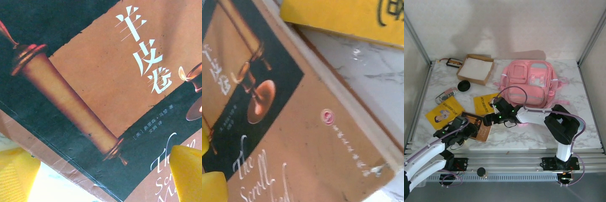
With respect to the fingers, the brown book near (275, 118) is located on the left.
Moving straight along its axis, the tool tip reaches the level of the brown book near (275, 118) after fifty millimetres.
